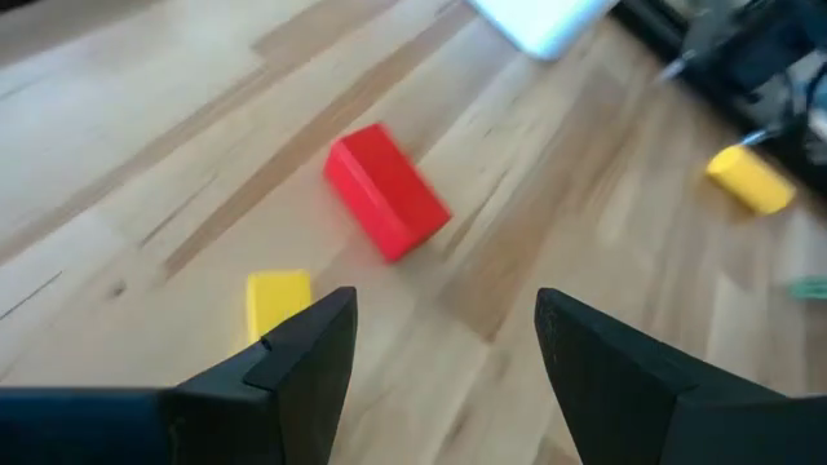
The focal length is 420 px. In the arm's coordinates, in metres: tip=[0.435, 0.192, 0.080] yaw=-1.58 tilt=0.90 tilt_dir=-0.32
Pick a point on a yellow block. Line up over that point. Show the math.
Yellow block: at (739, 169)
Where the gripper would land: (363, 371)
Offset right in the image ≈ 0.314 m
Offset up in the image ≈ 0.184 m
Image right, in the arm's axes = (cos(yaw), sin(yaw)) = (cos(-1.58), sin(-1.58)) = (-0.009, -1.000)
Image up, in the arm's axes = (-sin(yaw), cos(yaw)) = (1.000, -0.009)
Move = offset right × image right + offset up × image up = 0.314 × (-0.009, -1.000) + 0.184 × (1.000, -0.009) = (0.181, -0.316) m
Target = tip + move = (0.435, 0.192) + (0.181, -0.316) = (0.616, -0.124) m
Distance to move = √(0.181² + (-0.316)²) = 0.364 m
Lined up before the move (within 0.02 m)? 0.364 ≥ 0.02, so no
